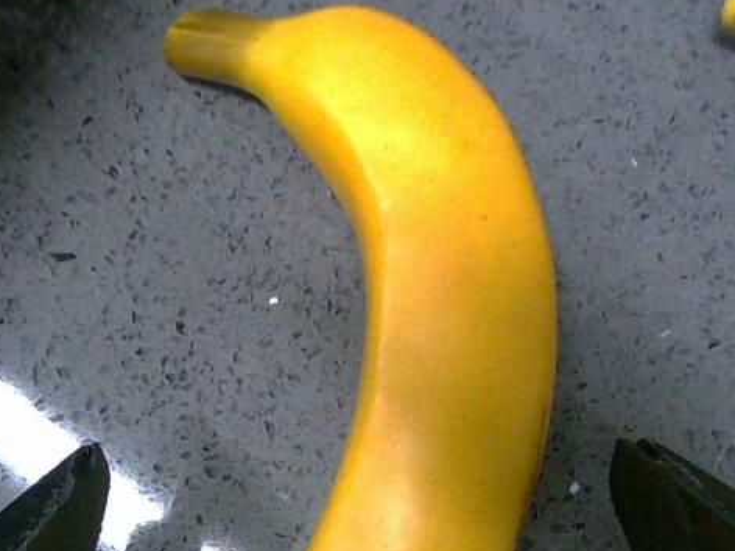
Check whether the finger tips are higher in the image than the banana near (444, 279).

no

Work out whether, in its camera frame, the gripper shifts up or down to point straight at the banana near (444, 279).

up

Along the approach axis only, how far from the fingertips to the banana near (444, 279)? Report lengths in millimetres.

25 mm

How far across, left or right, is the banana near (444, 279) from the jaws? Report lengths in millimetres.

20 mm right

